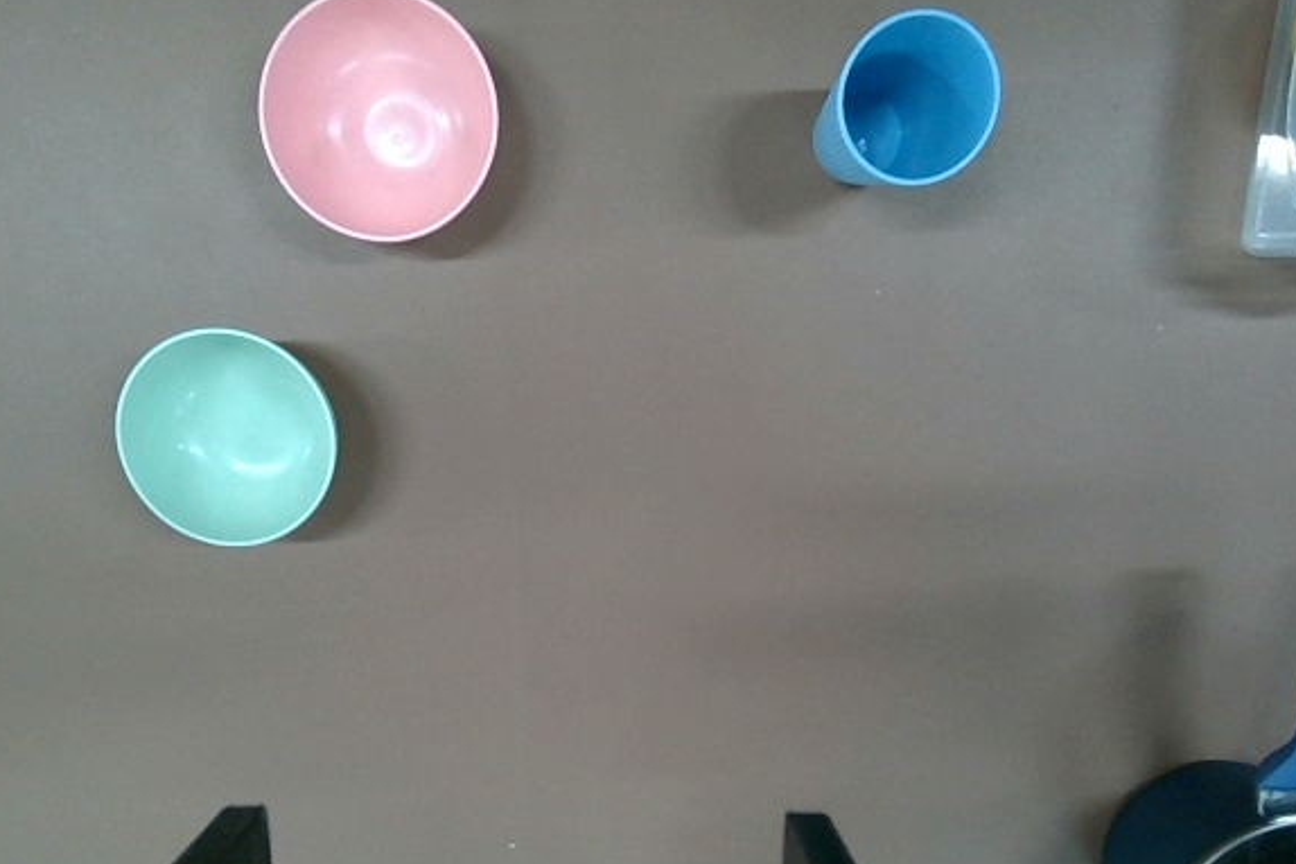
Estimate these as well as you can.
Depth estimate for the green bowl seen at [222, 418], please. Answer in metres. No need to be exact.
0.57
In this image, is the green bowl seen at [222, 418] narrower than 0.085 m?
No
